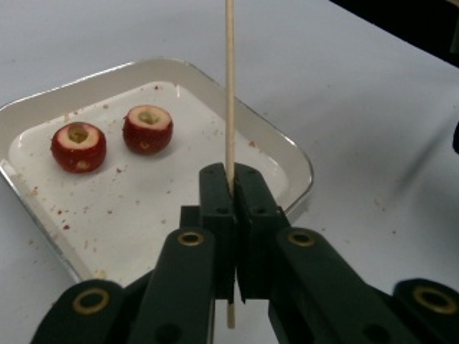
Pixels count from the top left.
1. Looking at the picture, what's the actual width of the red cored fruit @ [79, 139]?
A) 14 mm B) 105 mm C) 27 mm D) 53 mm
C)
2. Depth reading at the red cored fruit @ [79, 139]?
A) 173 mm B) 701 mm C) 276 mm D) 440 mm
A)
